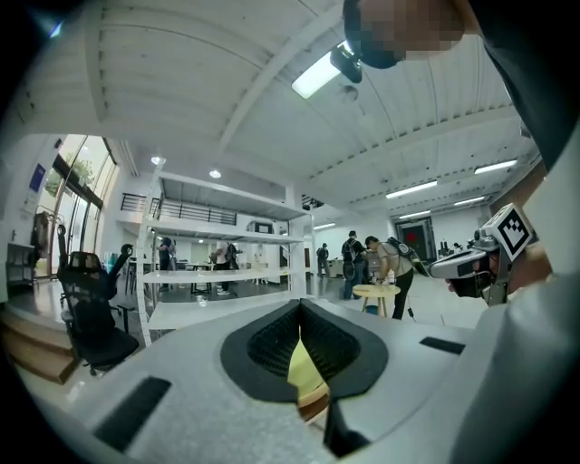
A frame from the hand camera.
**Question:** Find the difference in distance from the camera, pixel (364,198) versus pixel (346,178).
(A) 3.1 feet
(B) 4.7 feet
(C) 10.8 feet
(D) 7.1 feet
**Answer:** A

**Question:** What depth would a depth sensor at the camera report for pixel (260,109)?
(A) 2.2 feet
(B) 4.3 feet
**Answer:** B

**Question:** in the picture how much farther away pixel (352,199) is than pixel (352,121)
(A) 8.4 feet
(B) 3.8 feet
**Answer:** A

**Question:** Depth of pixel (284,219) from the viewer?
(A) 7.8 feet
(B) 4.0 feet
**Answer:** A

